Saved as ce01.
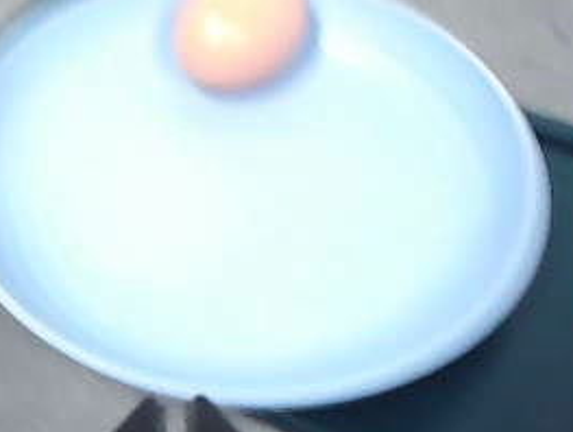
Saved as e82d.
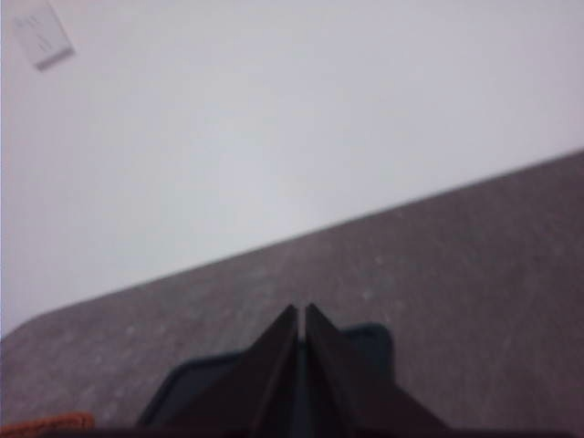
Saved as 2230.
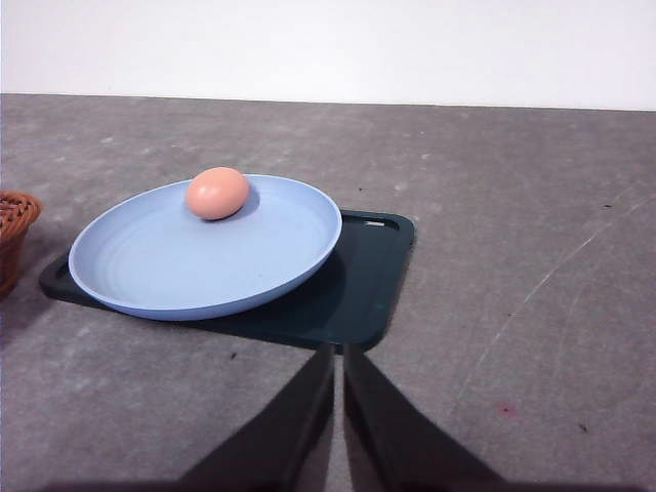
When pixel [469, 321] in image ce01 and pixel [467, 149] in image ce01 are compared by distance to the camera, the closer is pixel [469, 321] in image ce01.
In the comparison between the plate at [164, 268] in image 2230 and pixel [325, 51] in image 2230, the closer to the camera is the plate at [164, 268] in image 2230.
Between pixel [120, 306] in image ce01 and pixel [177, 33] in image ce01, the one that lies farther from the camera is pixel [177, 33] in image ce01.
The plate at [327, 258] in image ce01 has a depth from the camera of thirty-four centimetres.
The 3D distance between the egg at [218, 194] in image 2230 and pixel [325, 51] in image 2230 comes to thirty-nine centimetres.
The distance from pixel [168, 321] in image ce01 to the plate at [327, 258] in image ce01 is six centimetres.
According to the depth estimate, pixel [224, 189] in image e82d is seventy-eight centimetres from the camera.
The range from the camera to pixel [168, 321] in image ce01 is thirty-one centimetres.
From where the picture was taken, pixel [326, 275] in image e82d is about sixty centimetres away.
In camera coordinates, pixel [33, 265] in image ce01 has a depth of thirty-two centimetres.
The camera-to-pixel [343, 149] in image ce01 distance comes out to thirty-seven centimetres.
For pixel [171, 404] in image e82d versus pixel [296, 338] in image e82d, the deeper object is pixel [171, 404] in image e82d.
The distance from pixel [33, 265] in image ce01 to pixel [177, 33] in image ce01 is eleven centimetres.
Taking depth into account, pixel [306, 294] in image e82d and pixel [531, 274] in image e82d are twenty-seven centimetres apart.
